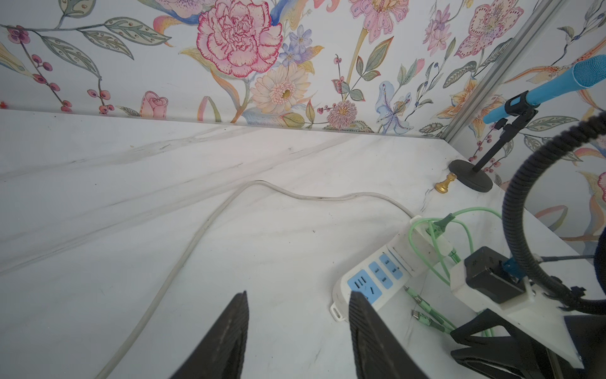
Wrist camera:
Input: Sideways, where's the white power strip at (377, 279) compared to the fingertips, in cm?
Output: Probably 9.8 centimeters right.
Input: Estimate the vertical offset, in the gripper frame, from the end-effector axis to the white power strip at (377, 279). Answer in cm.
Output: You'd move 13.3 centimeters down.
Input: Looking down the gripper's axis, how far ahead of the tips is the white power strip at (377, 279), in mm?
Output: 127 millimeters along the approach axis.
